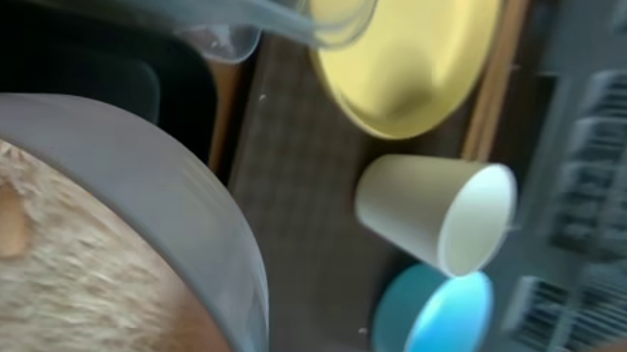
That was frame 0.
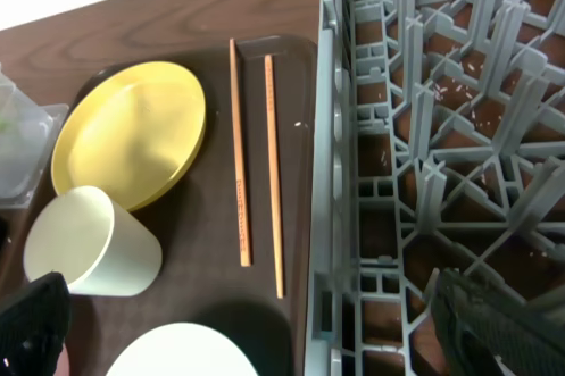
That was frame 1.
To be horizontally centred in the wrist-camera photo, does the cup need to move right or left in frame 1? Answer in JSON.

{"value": "right"}

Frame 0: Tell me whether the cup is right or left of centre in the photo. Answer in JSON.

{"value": "right"}

